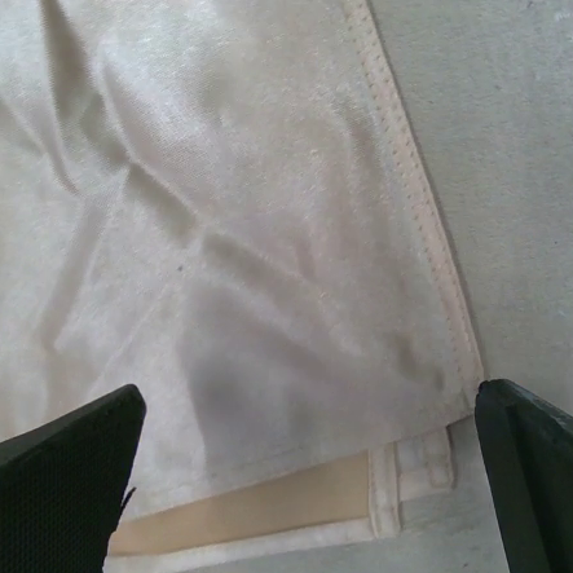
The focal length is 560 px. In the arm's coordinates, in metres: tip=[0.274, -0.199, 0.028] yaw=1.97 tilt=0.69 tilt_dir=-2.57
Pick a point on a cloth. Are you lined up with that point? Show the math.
Cloth: at (111, 201)
Where the gripper would land if it went straight down: (330, 376)
Error right in the image ≈ -0.065 m
Error up in the image ≈ 0.051 m
Image right, in the arm's axes = (cos(yaw), sin(yaw)) = (cos(1.97), sin(1.97)) = (-0.389, 0.921)
Image up, in the arm's axes = (-sin(yaw), cos(yaw)) = (-0.921, -0.389)
Move = error right × image right + error up × image up = -0.065 × (-0.389, 0.921) + 0.051 × (-0.921, -0.389) = (-0.022, -0.080) m
New position = tip + move = (0.274, -0.199) + (-0.022, -0.080) = (0.252, -0.279) m
Length of the move = √((-0.022)² + (-0.080)²) = 0.083 m
Lined up (within 0.02 m)? 0.083 ≥ 0.02, so no
